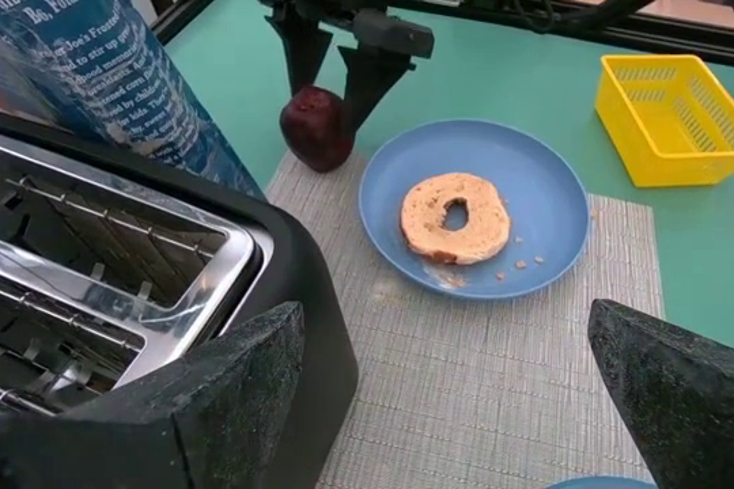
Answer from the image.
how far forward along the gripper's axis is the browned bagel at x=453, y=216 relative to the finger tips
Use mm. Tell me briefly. Roughly 274 millimetres ahead of the tips.
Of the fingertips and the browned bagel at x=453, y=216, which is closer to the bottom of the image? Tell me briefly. The fingertips are nearer the bottom of the image than the browned bagel at x=453, y=216.
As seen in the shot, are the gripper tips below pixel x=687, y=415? No.
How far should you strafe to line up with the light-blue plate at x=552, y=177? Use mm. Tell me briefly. 118 millimetres right, approximately.
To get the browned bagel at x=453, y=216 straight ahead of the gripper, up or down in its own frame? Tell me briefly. It's down.
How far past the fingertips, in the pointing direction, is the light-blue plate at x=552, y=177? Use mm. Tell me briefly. I'd say 310 millimetres.
